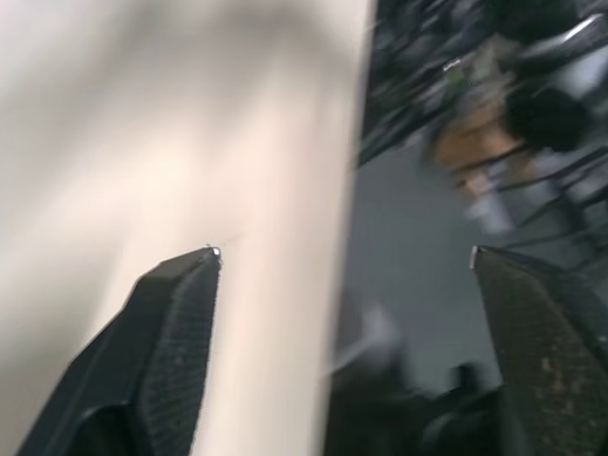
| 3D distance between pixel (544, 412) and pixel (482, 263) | 1.4 in |
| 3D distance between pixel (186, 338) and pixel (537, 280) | 2.3 in |
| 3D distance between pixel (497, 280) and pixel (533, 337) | 0.6 in |
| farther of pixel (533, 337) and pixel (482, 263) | pixel (482, 263) |
